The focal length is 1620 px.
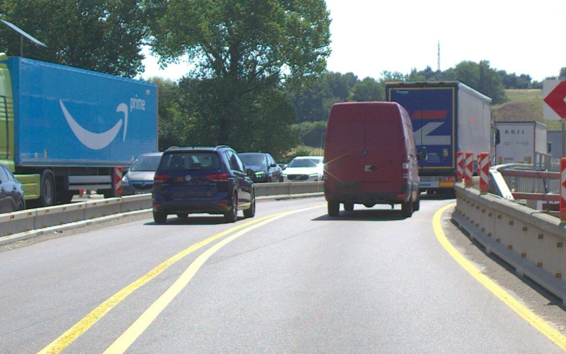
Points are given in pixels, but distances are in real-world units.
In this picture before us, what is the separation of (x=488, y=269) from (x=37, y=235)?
9131 millimetres

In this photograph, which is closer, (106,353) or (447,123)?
(106,353)

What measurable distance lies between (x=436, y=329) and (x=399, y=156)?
2129 cm

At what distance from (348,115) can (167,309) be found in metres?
20.3

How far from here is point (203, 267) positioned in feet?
71.3

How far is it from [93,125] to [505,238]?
24.6m

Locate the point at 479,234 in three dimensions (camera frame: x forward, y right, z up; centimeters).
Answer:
(3027, 367, -106)

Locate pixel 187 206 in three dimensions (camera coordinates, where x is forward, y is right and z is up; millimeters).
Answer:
(33566, -1981, -607)

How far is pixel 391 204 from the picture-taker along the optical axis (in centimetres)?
3600

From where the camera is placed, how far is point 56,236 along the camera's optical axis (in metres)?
28.8

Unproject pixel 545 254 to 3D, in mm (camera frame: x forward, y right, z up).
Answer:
(20036, 3246, -948)

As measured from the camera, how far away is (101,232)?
31.2 metres

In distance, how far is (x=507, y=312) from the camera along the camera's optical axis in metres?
16.4

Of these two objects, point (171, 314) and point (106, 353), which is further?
point (171, 314)

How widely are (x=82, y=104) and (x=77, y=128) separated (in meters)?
0.86

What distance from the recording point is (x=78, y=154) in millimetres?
46114

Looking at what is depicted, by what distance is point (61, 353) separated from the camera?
1267 centimetres

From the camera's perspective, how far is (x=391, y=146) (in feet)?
118

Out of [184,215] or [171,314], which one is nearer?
[171,314]

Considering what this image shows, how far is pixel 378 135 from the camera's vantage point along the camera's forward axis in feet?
118

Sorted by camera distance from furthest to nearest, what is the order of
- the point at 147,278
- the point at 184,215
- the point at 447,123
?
the point at 447,123 → the point at 184,215 → the point at 147,278

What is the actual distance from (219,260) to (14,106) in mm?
18612

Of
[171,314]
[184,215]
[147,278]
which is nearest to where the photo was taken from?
[171,314]
